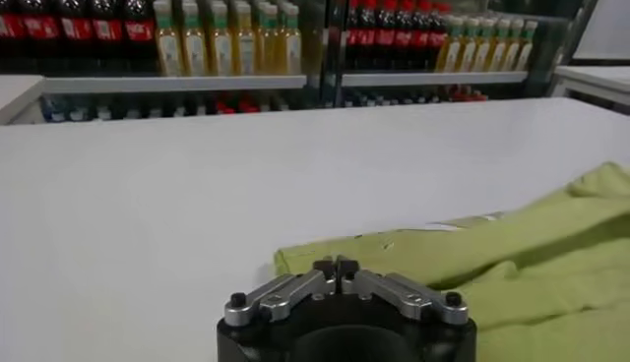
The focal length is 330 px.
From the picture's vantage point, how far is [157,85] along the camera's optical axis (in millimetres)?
906

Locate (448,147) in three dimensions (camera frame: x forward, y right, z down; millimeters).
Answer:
(498, 205, -60)

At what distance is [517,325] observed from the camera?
21.6 centimetres

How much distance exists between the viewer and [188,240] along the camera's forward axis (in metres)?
0.28

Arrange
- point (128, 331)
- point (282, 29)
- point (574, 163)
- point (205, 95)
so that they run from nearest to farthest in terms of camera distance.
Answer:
point (128, 331)
point (574, 163)
point (282, 29)
point (205, 95)

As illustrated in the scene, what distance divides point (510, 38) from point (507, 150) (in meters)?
1.03

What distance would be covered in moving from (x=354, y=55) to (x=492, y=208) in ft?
2.84

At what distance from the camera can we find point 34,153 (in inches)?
14.86

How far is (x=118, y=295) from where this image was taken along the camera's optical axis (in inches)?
9.06

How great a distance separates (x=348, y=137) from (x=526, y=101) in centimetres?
51.6

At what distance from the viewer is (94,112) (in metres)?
1.01

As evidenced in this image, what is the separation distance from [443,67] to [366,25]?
37.2 cm

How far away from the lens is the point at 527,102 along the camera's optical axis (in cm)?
73.6

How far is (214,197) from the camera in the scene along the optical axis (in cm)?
33.9

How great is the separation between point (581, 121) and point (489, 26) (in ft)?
2.34

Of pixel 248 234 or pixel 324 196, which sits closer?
pixel 248 234

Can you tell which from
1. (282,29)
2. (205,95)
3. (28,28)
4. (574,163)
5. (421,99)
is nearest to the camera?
(574,163)

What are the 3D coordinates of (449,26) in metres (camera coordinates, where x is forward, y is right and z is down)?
(1.166, 0.486, -0.579)

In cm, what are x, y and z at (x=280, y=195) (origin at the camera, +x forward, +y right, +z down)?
(35.3, -3.8, 1.0)

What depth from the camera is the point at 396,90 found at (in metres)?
1.45

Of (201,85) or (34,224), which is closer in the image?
(34,224)

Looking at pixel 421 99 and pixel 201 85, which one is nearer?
pixel 201 85

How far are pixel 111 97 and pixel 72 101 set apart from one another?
0.11 meters
